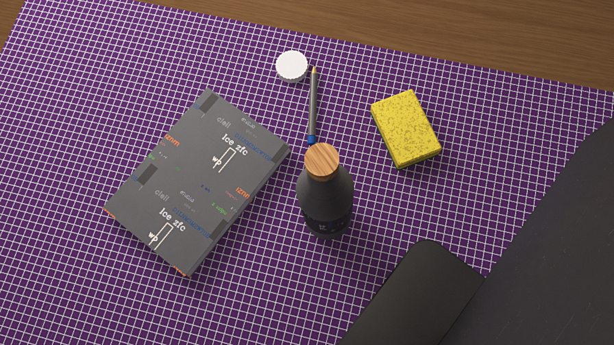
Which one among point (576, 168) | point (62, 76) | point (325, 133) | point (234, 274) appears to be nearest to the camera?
point (576, 168)

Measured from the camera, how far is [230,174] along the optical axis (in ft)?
2.171

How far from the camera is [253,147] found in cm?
67.1

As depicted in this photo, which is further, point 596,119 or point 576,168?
point 596,119

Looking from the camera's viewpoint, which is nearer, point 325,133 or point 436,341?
point 436,341

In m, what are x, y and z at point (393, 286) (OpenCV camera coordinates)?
(0.103, 0.137, 0.621)

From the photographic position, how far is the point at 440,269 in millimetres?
623

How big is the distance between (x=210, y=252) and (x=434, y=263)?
0.916 feet

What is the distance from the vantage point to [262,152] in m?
0.668

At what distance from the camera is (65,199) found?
690mm

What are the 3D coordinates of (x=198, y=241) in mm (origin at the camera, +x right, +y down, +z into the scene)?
(-134, 85, 638)

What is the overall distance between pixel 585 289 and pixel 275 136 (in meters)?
0.458

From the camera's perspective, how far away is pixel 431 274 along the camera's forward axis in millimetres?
622

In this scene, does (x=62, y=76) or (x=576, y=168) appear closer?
(x=576, y=168)

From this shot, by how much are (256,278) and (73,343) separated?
0.237 meters

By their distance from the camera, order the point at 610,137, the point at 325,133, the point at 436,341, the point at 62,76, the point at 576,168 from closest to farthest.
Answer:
the point at 610,137, the point at 576,168, the point at 436,341, the point at 325,133, the point at 62,76

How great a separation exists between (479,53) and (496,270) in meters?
1.381

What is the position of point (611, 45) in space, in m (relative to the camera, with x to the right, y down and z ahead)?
(1.019, -0.425, 1.729)

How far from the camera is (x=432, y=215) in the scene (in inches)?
25.71

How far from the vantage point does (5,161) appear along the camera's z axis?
71.2 centimetres

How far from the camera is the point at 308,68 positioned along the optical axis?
723 mm

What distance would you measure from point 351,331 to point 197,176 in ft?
0.888

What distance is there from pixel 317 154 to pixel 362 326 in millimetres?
265
